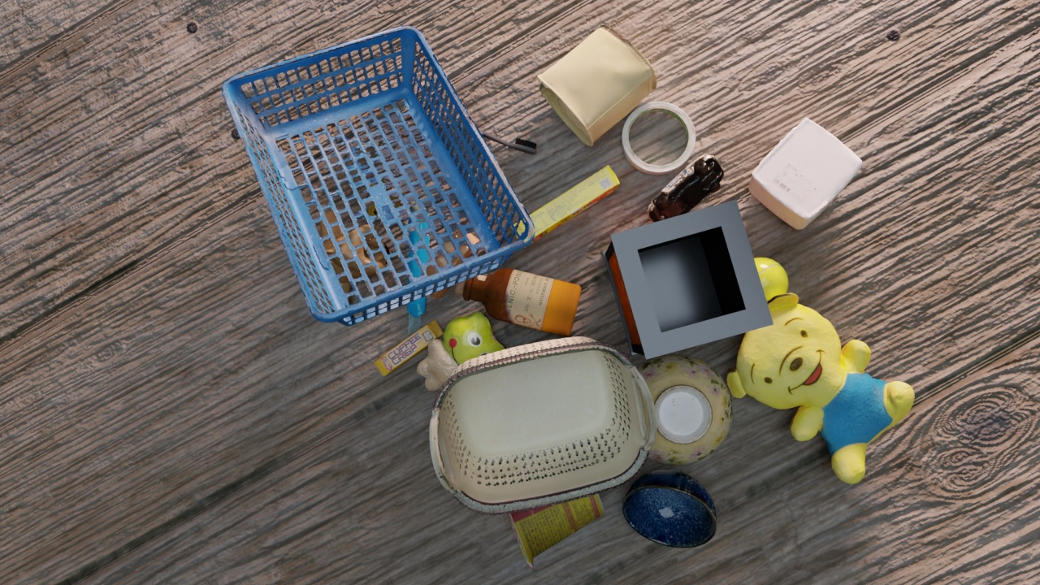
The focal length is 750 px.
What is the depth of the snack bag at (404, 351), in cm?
97.8
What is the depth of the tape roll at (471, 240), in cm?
94.3
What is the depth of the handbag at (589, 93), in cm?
95.3
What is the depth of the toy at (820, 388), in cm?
91.3
